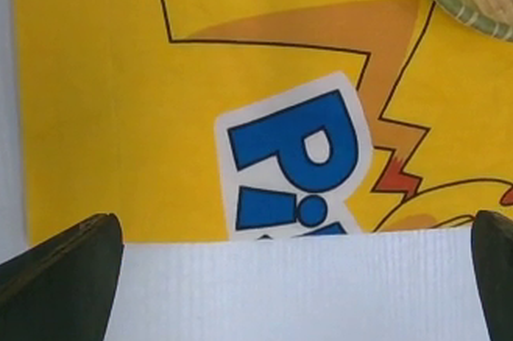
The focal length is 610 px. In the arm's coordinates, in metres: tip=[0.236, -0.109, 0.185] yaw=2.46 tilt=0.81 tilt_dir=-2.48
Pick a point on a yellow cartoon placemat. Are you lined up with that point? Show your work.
Yellow cartoon placemat: at (242, 70)
Spot straight below the gripper: (222, 157)
Gap right in the image ≈ 0.010 m
Gap up in the image ≈ 0.044 m
Image right, in the arm's axes = (cos(yaw), sin(yaw)) = (cos(2.46), sin(2.46)) = (-0.777, 0.630)
Image up, in the arm's axes = (-sin(yaw), cos(yaw)) = (-0.630, -0.777)
Move = gap right · image right + gap up · image up = 0.010 · (-0.777, 0.630) + 0.044 · (-0.630, -0.777) = (-0.035, -0.028) m
Target = tip + move = (0.236, -0.109) + (-0.035, -0.028) = (0.201, -0.137) m
Length of the move = √((-0.035)² + (-0.028)²) = 0.045 m
Lined up (within 0.02 m)? 0.045 ≥ 0.02, so no
